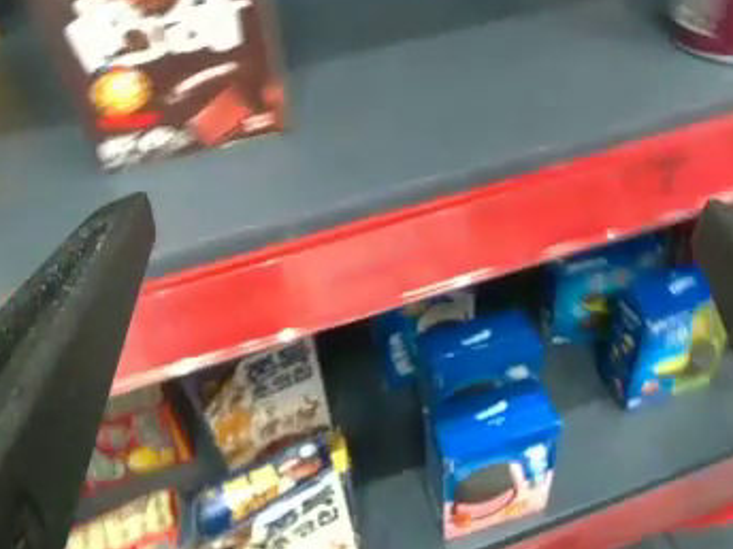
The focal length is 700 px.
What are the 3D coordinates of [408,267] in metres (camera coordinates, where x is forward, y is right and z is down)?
(0.306, 0.018, -0.003)

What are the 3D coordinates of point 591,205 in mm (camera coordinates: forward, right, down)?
(320, 101, -31)

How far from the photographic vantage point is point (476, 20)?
1.334 feet

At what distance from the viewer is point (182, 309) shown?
28.1 centimetres

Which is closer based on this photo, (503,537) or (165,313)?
(165,313)

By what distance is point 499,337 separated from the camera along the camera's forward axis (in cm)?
59.8

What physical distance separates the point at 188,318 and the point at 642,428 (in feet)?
1.779

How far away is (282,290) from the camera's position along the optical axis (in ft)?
0.957

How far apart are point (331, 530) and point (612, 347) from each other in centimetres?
32.7

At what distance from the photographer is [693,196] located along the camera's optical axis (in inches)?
13.23

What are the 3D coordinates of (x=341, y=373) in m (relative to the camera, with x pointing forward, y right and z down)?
(0.712, -0.025, 0.100)

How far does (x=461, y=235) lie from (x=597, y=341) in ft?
1.526

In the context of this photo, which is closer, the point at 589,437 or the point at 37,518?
the point at 37,518

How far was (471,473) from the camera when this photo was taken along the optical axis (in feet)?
1.775

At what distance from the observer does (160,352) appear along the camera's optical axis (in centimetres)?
28.4

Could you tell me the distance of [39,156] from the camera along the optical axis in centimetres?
33.6

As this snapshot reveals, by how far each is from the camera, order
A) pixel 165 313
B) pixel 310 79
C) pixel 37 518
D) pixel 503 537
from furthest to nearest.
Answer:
pixel 503 537, pixel 310 79, pixel 165 313, pixel 37 518

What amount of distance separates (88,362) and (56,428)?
1.2 cm

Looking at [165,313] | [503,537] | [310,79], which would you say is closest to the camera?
[165,313]

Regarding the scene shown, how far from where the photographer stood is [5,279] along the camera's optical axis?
0.278 meters

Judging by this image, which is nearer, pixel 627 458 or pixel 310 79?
pixel 310 79

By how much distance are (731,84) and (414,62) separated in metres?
0.159

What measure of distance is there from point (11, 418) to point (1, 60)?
394 millimetres
